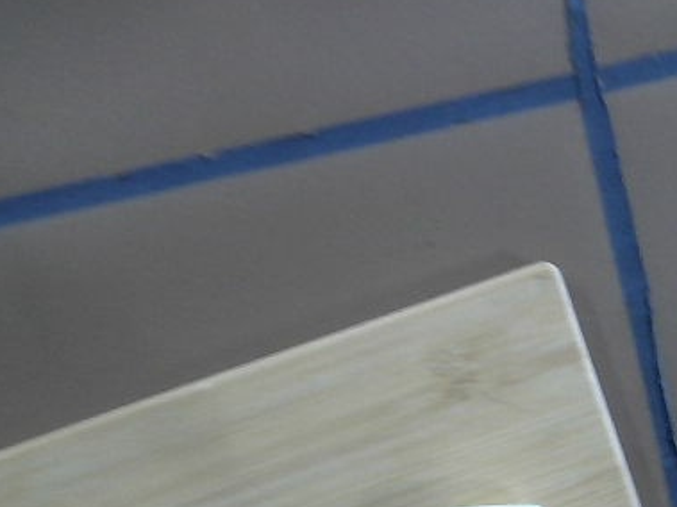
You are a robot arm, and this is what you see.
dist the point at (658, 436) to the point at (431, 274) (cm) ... 10
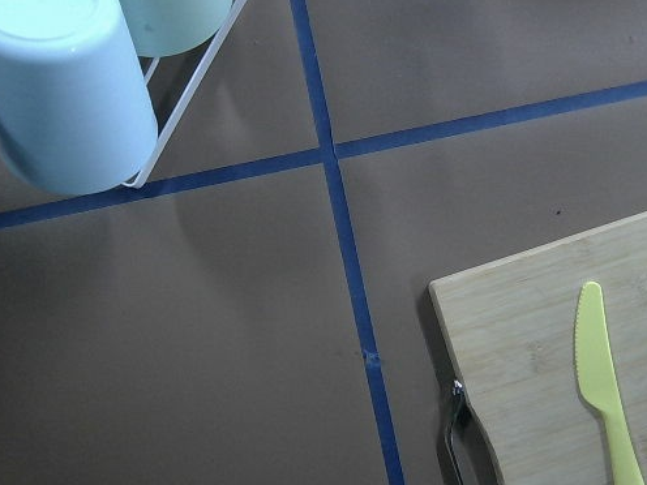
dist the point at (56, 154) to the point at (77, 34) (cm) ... 6
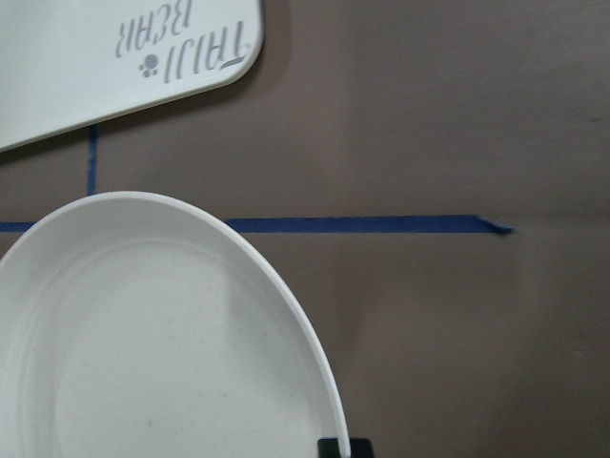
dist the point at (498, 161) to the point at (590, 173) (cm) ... 4
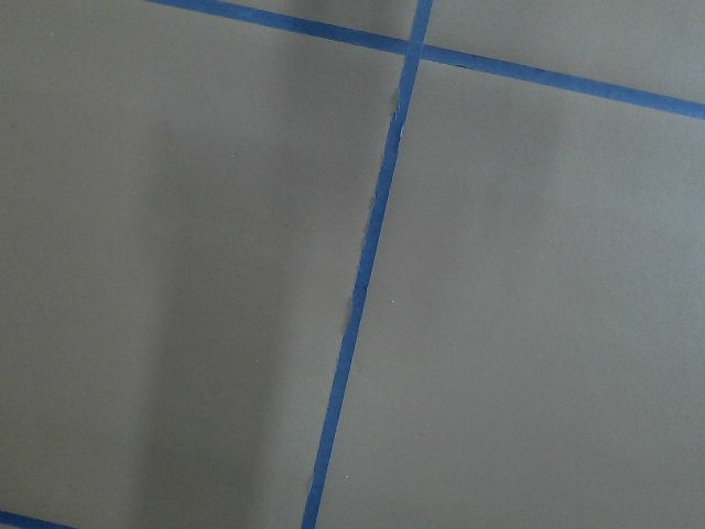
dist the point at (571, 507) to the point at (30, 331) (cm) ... 43
